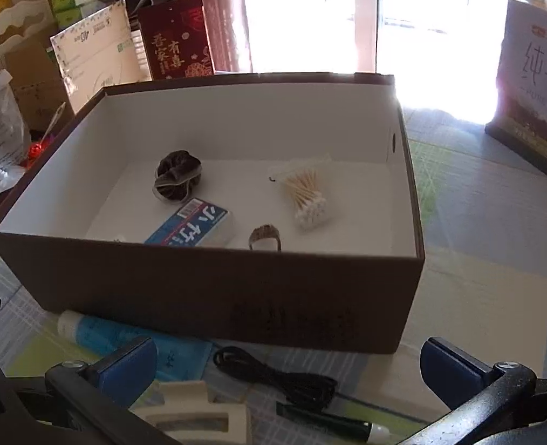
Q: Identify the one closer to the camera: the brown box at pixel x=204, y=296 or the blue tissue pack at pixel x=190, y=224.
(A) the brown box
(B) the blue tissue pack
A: A
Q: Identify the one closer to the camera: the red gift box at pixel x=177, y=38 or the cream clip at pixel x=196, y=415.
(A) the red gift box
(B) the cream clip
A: B
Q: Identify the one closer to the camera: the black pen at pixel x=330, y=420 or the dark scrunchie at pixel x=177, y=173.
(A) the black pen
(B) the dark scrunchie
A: A
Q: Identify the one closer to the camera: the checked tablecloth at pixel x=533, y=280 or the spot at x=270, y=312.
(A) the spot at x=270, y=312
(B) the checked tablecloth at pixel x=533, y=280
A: A
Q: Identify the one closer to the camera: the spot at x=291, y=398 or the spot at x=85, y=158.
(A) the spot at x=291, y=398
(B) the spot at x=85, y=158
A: A
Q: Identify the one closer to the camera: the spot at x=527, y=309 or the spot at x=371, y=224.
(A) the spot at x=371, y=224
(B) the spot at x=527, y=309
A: B
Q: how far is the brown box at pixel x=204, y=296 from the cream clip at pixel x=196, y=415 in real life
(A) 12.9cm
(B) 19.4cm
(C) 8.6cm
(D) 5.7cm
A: C
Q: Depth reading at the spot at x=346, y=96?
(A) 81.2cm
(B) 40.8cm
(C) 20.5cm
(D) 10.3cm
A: B
